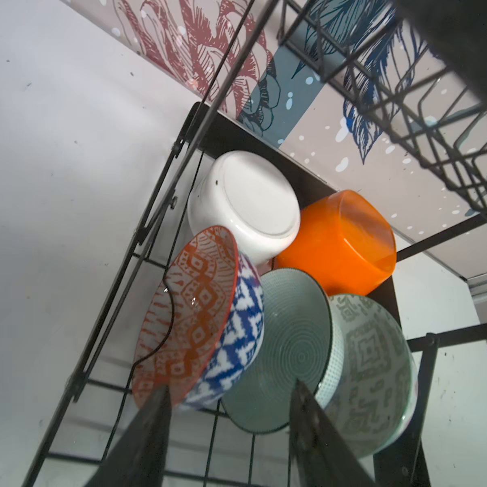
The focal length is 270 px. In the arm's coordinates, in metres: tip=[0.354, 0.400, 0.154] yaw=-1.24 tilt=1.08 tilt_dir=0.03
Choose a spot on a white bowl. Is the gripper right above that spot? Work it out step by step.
White bowl: pixel (242, 198)
Spot straight below the gripper: (181, 400)
Offset right in the image ≈ 0.051 m
Offset up in the image ≈ 0.146 m
Image right, in the arm's axes = (cos(yaw), sin(yaw)) = (cos(-1.24), sin(-1.24)) = (0.325, -0.946)
Image up, in the arm's axes = (-sin(yaw), cos(yaw)) = (0.946, 0.325)
Move = offset right × image right + offset up × image up = 0.051 × (0.325, -0.946) + 0.146 × (0.946, 0.325) = (0.155, -0.001) m
New position = tip + move = (0.354, 0.400) + (0.155, -0.001) = (0.509, 0.399) m
Length of the move = √(0.155² + (-0.001)²) = 0.155 m
Lined up (within 0.02 m)? 0.155 ≥ 0.02, so no
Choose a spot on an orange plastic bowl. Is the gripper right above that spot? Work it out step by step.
Orange plastic bowl: pixel (342, 247)
Spot straight below the gripper: (181, 400)
Offset right in the image ≈ 0.148 m
Offset up in the image ≈ 0.116 m
Image right, in the arm's axes = (cos(yaw), sin(yaw)) = (cos(-1.24), sin(-1.24)) = (0.325, -0.946)
Image up, in the arm's axes = (-sin(yaw), cos(yaw)) = (0.946, 0.325)
Move = offset right × image right + offset up × image up = 0.148 × (0.325, -0.946) + 0.116 × (0.946, 0.325) = (0.158, -0.102) m
New position = tip + move = (0.354, 0.400) + (0.158, -0.102) = (0.512, 0.298) m
Length of the move = √(0.158² + (-0.102)²) = 0.188 m
Lined up (within 0.02 m)? 0.188 ≥ 0.02, so no
